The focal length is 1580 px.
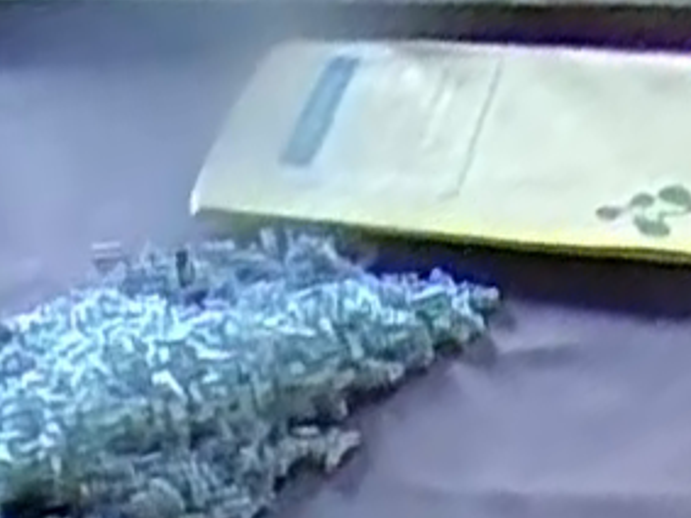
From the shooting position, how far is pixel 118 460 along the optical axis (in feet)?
1.603

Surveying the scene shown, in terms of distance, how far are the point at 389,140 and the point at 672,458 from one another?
7.28 inches

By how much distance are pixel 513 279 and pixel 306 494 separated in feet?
0.398

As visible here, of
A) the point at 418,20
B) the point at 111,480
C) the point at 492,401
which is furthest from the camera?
the point at 418,20

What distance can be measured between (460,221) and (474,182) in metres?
0.024

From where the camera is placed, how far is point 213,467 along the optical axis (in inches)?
19.68

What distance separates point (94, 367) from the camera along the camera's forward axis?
510mm

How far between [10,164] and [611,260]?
1.007 ft

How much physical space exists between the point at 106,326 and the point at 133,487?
0.234 feet

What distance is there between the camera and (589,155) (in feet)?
2.047

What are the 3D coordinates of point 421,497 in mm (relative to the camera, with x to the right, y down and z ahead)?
(24, 75, 498)

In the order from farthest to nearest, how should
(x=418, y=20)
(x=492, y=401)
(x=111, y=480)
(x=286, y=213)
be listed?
(x=418, y=20) → (x=286, y=213) → (x=492, y=401) → (x=111, y=480)

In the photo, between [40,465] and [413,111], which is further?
[413,111]

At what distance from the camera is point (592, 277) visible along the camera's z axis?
22.65 inches

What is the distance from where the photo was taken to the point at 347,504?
1.636 ft

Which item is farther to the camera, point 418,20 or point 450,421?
point 418,20

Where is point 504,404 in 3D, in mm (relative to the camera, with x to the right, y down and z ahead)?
(53, 49, 533)

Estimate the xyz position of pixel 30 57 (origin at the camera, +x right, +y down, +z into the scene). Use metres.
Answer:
(-0.144, -0.092, 0.718)

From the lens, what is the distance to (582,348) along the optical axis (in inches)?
21.72

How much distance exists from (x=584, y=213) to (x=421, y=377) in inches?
4.02

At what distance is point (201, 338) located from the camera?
532mm

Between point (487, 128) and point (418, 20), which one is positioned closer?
point (487, 128)

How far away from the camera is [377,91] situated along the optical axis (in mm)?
656
